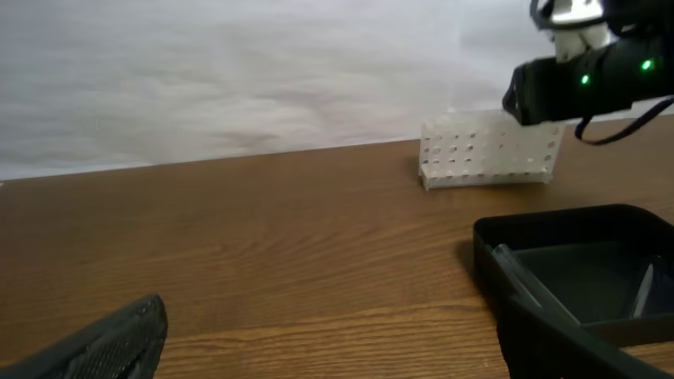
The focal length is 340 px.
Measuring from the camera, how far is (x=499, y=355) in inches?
10.37

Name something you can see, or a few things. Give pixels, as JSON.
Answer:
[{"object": "clear tube", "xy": [523, 278]}]

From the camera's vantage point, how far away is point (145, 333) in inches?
3.52

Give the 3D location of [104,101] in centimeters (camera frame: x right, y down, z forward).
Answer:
(-37.3, -14.8, 56.2)

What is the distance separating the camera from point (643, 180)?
472 millimetres

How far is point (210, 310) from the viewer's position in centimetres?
32.2

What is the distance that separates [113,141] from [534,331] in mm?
685

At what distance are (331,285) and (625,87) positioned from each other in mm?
311

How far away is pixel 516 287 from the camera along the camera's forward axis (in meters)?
0.27

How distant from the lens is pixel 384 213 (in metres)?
0.44

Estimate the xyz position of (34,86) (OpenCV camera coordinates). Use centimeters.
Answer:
(-47.2, -16.6, 54.1)

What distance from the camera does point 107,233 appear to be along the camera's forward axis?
0.45 metres

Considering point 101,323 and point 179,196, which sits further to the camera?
point 179,196

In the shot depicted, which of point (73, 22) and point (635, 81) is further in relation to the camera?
point (73, 22)

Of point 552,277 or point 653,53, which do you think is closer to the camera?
point 653,53

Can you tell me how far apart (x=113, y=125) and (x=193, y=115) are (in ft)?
0.46

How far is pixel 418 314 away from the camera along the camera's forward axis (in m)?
0.30

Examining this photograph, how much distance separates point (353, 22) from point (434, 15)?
0.13 metres
